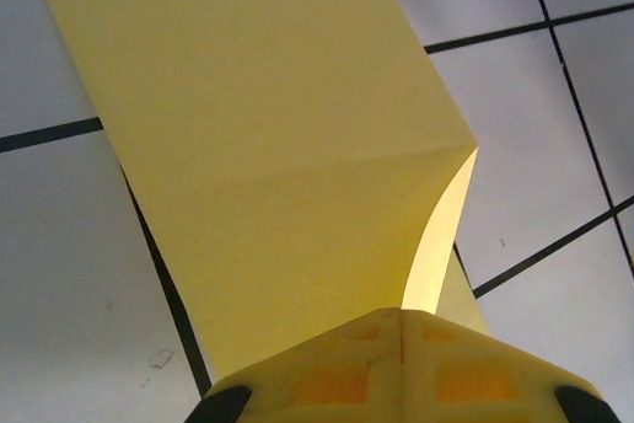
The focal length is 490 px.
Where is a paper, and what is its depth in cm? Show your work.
Position in the image: (294, 143)
Edges: (135, 194), (427, 61)
Size in pixels = sqrt((427 - 135)**2 + (194 - 61)**2) = 321 px
True size ~ 10.2 cm
Depth = focal length * true size / size in pixels = 490 * 10.2 / 321 = 15.6 cm
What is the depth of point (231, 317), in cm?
14.4
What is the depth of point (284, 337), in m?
0.144
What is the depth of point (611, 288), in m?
0.235
